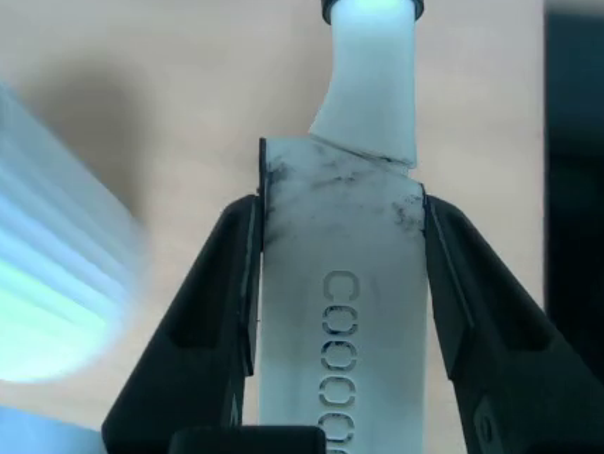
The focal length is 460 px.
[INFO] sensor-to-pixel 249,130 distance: 17.2 inches
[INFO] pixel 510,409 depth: 2.9 inches
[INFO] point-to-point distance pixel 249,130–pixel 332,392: 13.8 inches
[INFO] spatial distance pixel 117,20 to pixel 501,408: 22.6 inches
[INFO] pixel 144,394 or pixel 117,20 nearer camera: pixel 144,394
